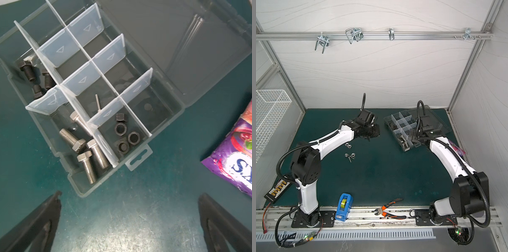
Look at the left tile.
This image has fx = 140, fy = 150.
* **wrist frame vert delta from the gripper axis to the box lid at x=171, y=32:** Up by 0.11 m
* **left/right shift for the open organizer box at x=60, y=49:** Left by 0.12 m
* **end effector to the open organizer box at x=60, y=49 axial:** 0.23 m
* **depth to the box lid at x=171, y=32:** 0.29 m
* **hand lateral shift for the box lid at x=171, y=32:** Right by 0.09 m
